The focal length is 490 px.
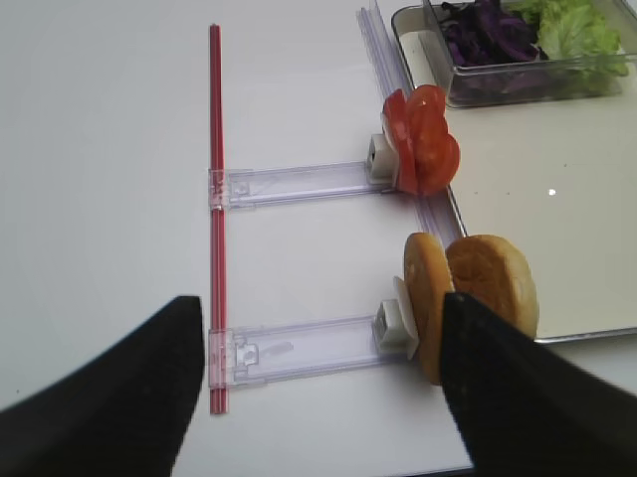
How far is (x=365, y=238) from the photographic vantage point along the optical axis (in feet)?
1.253

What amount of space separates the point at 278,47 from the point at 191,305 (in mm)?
443

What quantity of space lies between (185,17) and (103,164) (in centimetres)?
20.9

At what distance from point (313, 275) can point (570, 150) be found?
10.10 inches

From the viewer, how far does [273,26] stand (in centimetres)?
52.6

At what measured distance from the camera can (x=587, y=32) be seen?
1.537 ft

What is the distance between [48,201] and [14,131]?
92 millimetres

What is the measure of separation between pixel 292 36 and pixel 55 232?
301 mm

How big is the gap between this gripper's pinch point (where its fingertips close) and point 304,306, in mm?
233

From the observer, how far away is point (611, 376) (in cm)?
32.6

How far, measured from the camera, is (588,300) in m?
0.354

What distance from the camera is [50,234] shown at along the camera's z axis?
1.248 feet

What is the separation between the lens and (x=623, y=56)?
1.441ft

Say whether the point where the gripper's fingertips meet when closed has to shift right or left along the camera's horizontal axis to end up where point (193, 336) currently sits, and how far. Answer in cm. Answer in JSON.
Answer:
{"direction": "left", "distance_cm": 2.9}

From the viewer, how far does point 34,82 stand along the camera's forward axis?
1.551 ft

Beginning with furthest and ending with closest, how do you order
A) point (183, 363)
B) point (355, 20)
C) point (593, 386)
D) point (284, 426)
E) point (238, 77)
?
1. point (355, 20)
2. point (238, 77)
3. point (284, 426)
4. point (183, 363)
5. point (593, 386)

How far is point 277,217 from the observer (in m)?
0.392

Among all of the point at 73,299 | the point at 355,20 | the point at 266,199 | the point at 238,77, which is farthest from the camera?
the point at 355,20

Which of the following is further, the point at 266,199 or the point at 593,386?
the point at 266,199

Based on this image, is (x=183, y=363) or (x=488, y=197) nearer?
(x=183, y=363)

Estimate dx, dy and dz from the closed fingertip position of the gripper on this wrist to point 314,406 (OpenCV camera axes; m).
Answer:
(-0.005, 0.094, 0.192)

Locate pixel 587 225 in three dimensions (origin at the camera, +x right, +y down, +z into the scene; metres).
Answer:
(0.212, 0.007, 0.389)

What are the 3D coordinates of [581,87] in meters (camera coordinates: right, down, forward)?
(0.244, -0.119, 0.458)

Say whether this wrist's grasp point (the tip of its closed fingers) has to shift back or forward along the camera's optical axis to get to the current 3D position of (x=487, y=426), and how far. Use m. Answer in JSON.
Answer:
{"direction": "back", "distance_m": 0.029}

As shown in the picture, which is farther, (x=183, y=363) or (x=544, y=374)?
(x=183, y=363)

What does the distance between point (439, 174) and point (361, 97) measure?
0.459 feet

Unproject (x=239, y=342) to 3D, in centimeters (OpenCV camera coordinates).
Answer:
(-5.5, 8.7, 33.5)
